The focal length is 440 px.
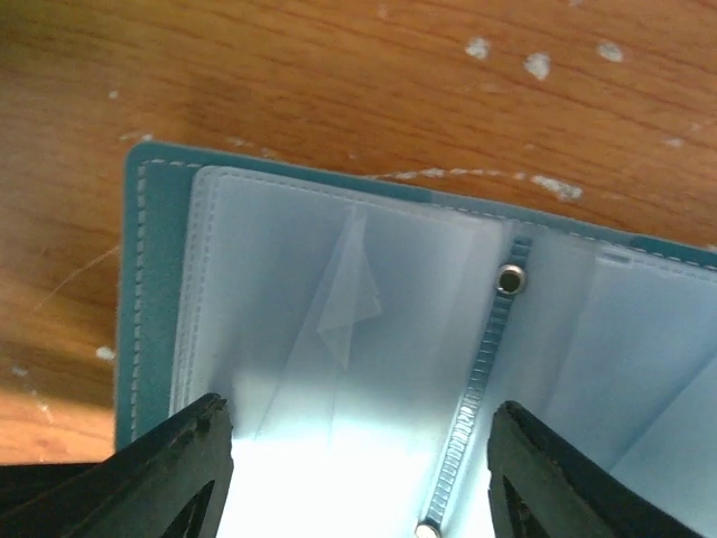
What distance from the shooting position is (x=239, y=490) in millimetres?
108

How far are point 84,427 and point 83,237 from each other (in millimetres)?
55

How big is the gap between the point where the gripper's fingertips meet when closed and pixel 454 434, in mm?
22

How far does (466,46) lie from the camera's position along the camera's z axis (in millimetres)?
87

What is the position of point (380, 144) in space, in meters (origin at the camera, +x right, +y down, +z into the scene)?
(0.005, -0.026, 0.094)

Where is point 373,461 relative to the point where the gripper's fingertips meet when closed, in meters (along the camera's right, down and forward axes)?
(0.002, 0.014, 0.008)

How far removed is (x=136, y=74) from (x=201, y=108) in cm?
1.6

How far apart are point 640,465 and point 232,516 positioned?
0.320ft

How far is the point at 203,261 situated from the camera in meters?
0.093

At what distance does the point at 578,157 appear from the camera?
3.56 inches

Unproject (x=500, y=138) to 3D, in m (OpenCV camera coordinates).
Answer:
(0.030, -0.027, 0.091)

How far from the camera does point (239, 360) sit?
98 millimetres

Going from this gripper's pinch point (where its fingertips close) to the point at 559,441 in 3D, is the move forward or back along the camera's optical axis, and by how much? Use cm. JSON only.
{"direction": "back", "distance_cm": 2.4}

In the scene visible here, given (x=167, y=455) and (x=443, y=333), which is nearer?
(x=167, y=455)

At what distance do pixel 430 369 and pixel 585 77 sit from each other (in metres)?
0.068

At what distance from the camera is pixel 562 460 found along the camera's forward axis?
65mm

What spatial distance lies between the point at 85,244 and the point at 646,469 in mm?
141

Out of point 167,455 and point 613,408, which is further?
point 613,408

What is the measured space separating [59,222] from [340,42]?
7.9 centimetres

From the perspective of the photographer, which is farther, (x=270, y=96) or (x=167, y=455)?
(x=270, y=96)

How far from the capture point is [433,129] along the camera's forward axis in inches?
3.61

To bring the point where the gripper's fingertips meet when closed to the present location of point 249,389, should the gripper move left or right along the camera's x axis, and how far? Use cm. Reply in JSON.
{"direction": "left", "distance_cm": 2.6}

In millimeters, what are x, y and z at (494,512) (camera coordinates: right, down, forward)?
(27, 49, 86)

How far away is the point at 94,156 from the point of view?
100 millimetres

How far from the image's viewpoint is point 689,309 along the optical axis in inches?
3.47
